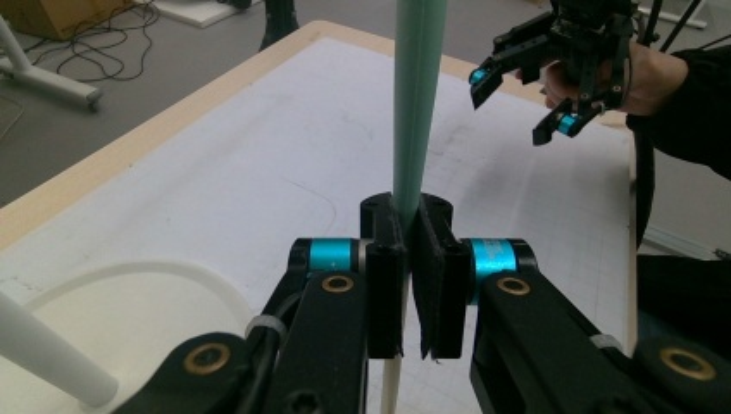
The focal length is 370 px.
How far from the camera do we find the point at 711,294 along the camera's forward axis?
363 mm

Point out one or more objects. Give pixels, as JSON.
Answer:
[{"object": "handle", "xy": [418, 111]}]

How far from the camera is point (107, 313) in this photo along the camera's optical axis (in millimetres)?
278

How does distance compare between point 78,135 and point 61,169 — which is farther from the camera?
point 78,135

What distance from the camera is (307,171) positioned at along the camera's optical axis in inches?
16.32

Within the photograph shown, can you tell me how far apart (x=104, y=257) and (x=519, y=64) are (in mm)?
416

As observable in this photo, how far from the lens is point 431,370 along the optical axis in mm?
280

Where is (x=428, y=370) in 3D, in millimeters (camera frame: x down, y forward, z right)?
(124, 280, 48)

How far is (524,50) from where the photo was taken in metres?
0.344

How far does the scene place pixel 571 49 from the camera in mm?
327

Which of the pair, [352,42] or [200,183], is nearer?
[200,183]

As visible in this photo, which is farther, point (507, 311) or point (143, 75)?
point (143, 75)

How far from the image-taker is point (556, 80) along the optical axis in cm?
36.2

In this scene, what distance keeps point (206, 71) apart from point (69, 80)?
513mm

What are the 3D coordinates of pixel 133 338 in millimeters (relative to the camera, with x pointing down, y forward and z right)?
(97, 267, -167)

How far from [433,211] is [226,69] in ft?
6.144

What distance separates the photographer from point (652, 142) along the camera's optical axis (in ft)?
1.311

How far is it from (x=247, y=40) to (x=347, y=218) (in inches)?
74.21
